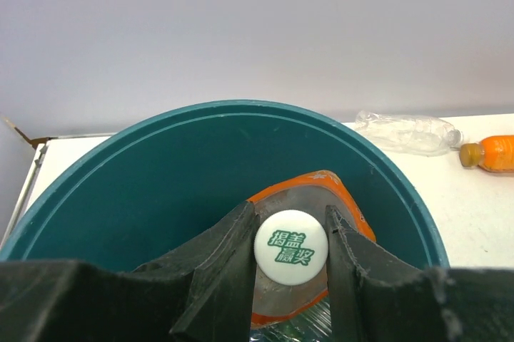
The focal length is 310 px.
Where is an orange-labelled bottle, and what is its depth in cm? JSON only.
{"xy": [505, 153], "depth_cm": 51.2}
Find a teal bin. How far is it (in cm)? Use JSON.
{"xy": [158, 182], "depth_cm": 24.8}
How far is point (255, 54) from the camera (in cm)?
44.8
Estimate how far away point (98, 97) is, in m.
0.48
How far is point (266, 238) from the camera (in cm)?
11.8
